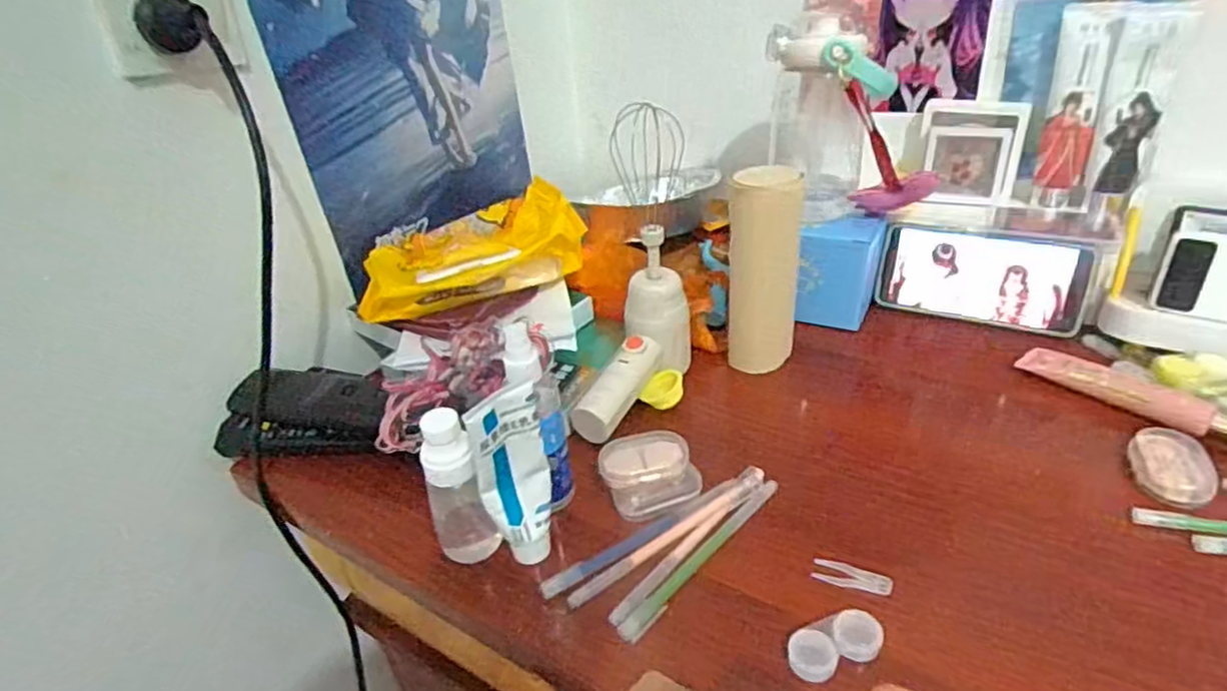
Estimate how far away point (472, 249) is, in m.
0.603
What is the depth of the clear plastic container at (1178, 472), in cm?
44.3
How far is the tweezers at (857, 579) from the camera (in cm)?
39.7
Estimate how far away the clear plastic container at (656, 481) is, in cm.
46.1
